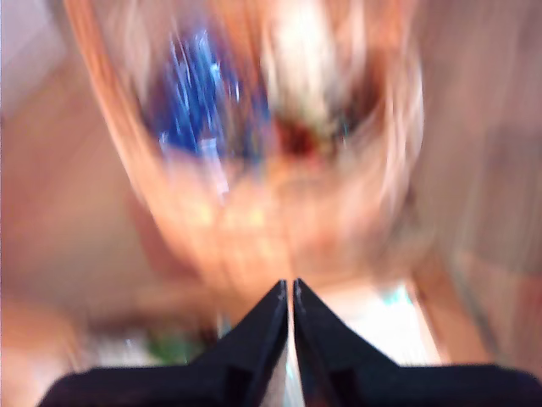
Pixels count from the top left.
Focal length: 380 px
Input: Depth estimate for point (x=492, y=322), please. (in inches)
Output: 10.4 in
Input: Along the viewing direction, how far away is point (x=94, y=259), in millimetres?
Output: 315 mm
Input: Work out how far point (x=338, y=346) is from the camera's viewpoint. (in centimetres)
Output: 8.7 cm
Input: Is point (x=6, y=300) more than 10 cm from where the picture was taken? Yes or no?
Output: yes
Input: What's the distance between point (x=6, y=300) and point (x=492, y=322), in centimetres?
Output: 36.5 cm
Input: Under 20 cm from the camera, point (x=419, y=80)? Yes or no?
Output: no
